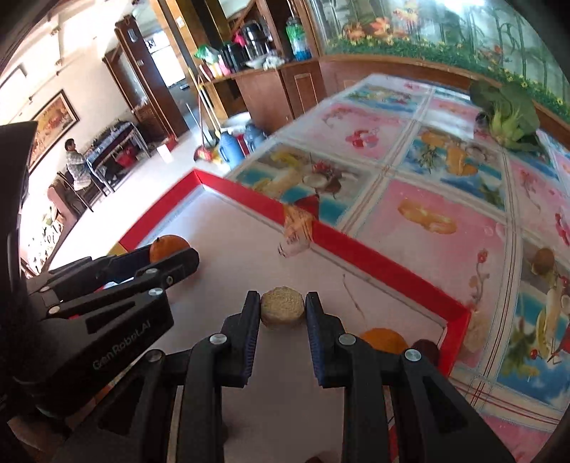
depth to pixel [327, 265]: 13.9 cm.
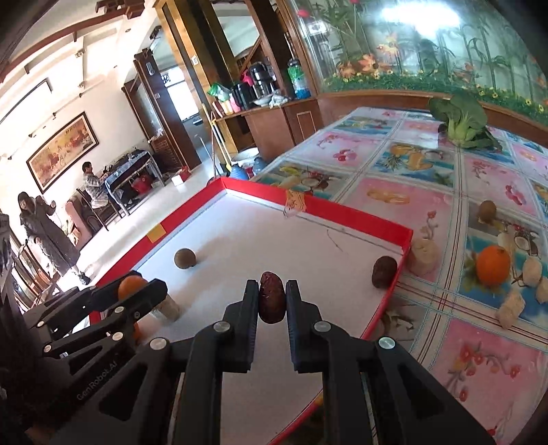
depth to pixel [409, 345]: 9.8 cm.
